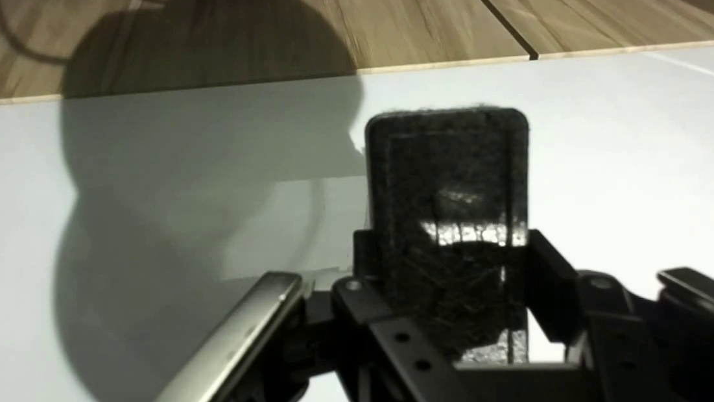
[request] The spot at (483, 28): less than 30 cm from camera?
[reply] No.
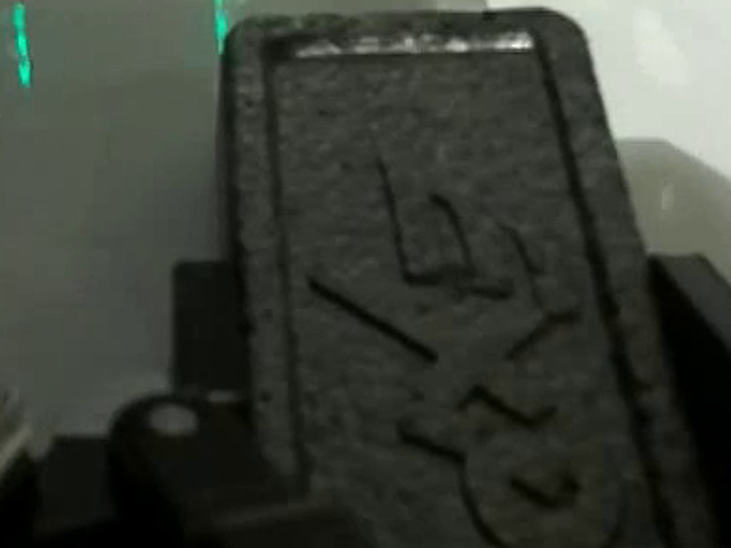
[request] The spot at (543, 262): less than 30 cm from camera?
[reply] Yes.
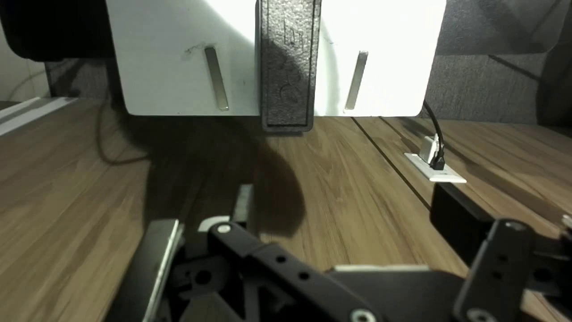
[request] The spot at (229, 184): less than 30 cm from camera?
[reply] No.
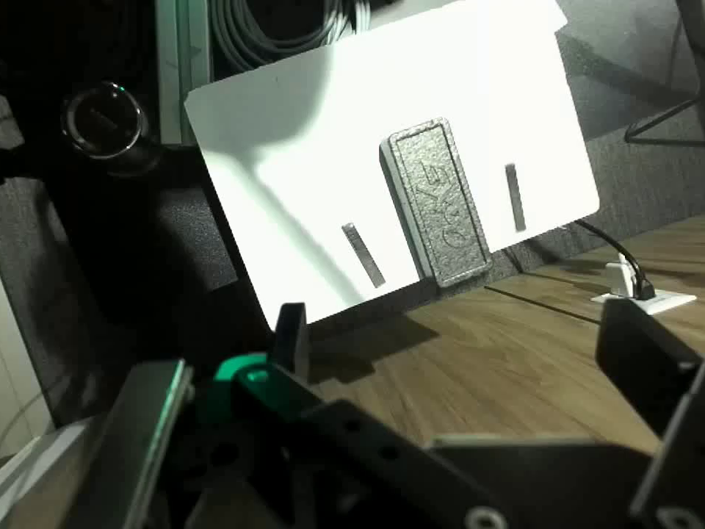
[request] The spot at (364, 242): less than 25 cm from camera?
[reply] No.
